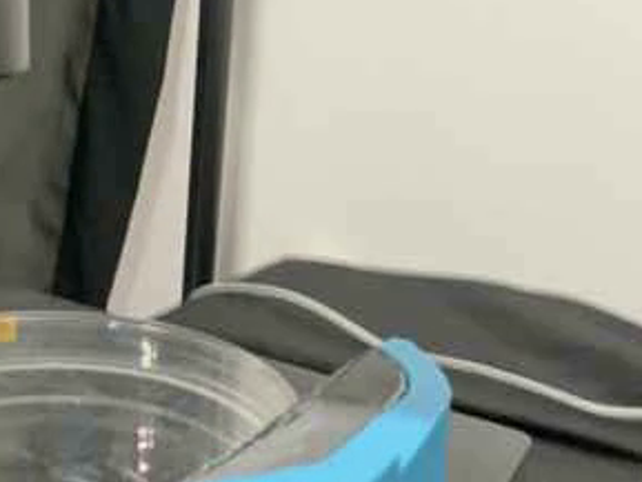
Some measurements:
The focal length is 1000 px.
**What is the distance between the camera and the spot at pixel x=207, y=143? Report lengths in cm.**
108.6

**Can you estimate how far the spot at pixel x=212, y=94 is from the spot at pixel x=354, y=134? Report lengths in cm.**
15.8

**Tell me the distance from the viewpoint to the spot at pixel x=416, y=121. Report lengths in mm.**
1018

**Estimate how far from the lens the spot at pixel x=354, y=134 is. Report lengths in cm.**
105.5

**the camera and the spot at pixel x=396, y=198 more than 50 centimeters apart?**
yes

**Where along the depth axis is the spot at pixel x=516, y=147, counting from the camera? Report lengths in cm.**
97.5

